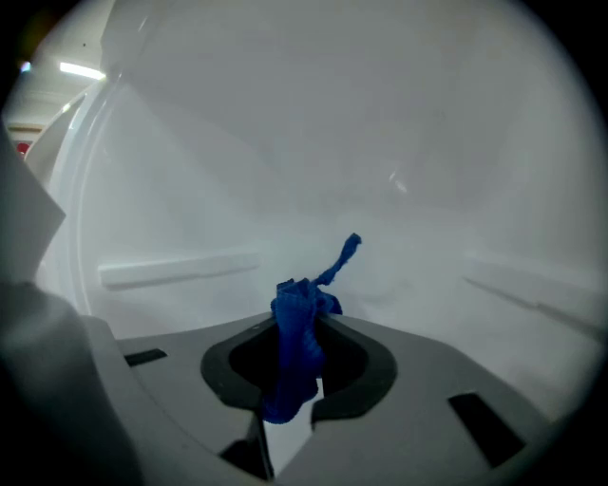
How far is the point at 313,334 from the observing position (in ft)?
0.277

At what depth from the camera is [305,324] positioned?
8.7cm

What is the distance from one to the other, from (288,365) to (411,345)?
0.076 metres

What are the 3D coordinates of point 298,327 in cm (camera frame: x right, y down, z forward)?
(-0.4, 5.7, 8.5)

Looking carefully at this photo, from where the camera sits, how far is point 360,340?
0.199 ft

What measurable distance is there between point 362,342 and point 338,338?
0.016m

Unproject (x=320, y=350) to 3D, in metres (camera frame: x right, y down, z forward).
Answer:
(0.010, 0.070, 0.078)

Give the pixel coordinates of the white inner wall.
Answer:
(380,153)

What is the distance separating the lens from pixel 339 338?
6.9cm

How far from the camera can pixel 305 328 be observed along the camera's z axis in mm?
86

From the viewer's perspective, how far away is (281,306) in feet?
0.301

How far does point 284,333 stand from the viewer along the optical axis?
0.083 metres

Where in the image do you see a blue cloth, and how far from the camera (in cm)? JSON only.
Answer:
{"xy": [296, 327], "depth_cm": 8.5}

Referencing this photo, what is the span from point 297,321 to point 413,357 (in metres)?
0.067

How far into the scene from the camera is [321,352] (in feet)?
0.256
